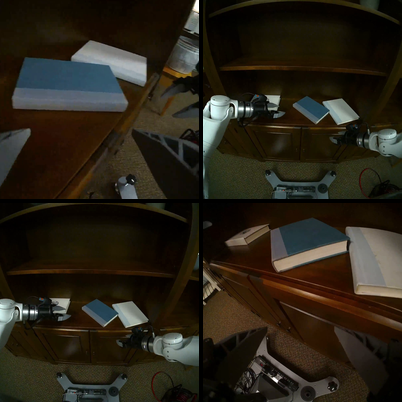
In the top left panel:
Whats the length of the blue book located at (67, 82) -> Approx. 24.0 cm
